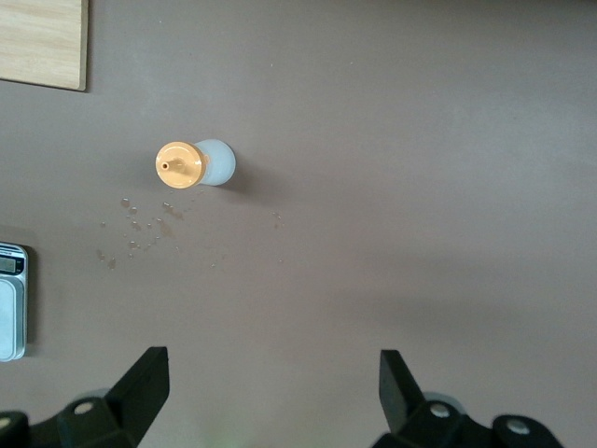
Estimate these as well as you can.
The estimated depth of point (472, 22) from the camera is 52.4 cm.
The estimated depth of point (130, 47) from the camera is 53.8 cm.
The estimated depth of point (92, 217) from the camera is 58.7 cm.
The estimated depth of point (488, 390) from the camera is 63.1 cm.
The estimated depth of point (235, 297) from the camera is 60.8 cm.
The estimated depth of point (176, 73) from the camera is 54.4 cm.
